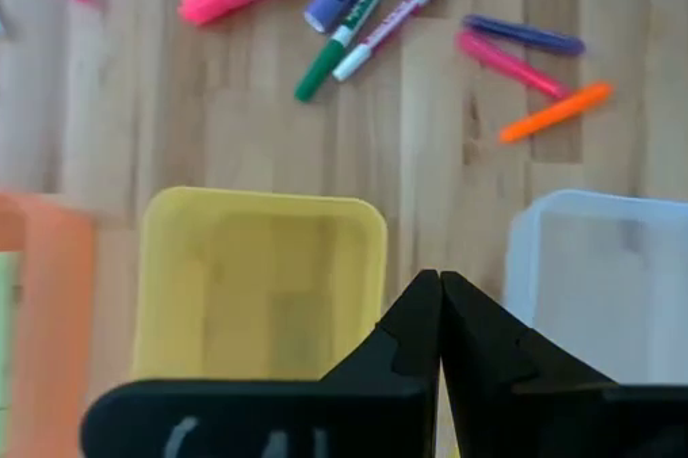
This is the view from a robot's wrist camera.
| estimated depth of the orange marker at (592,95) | 31.2 cm |
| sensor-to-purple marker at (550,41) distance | 30.9 cm |
